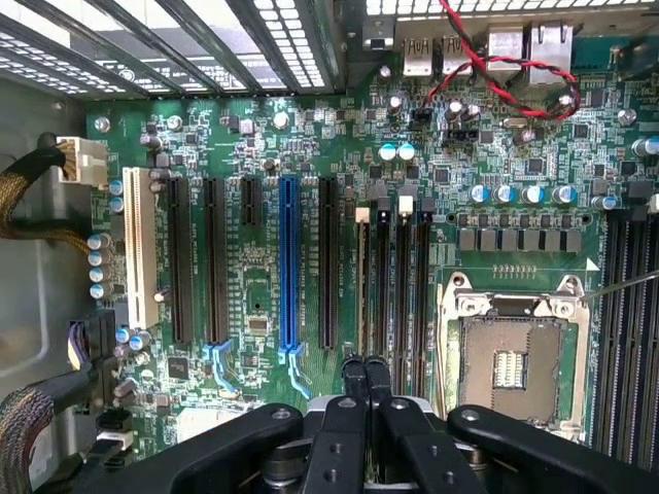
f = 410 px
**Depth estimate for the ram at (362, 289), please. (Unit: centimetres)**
Maybe 21.4 centimetres.

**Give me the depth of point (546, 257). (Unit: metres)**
Estimated at 0.205 metres.

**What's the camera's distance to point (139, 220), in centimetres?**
The depth is 21.0 centimetres.

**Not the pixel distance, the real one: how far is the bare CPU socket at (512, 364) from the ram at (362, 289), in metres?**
Somewhere around 0.088 metres.

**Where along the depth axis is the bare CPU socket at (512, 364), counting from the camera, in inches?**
Approximately 8.3 inches.

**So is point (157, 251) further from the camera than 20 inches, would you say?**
no

